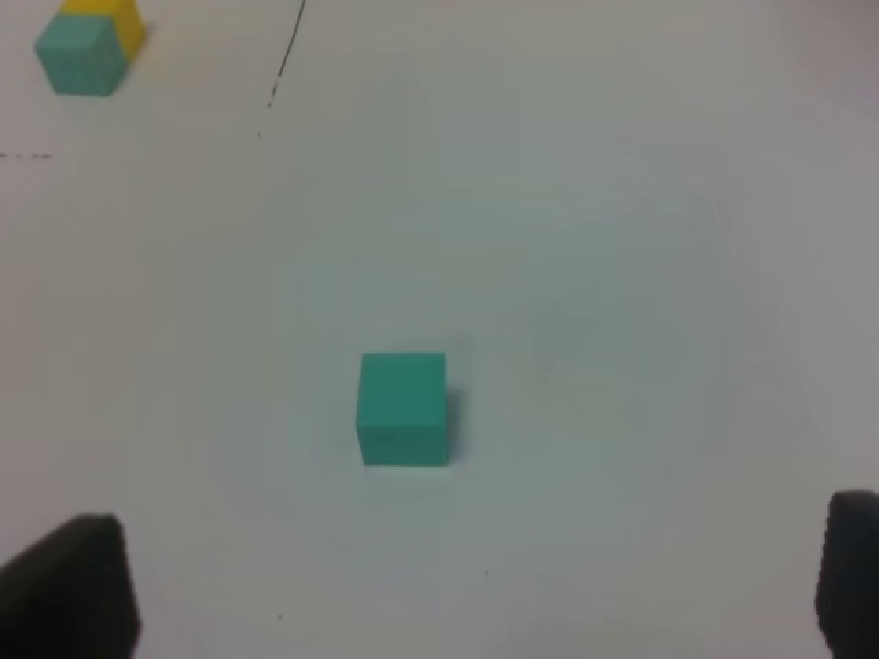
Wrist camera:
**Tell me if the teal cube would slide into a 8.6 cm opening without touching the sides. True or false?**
True.

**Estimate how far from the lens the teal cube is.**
37.7 cm.

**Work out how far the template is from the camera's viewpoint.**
53.9 cm.

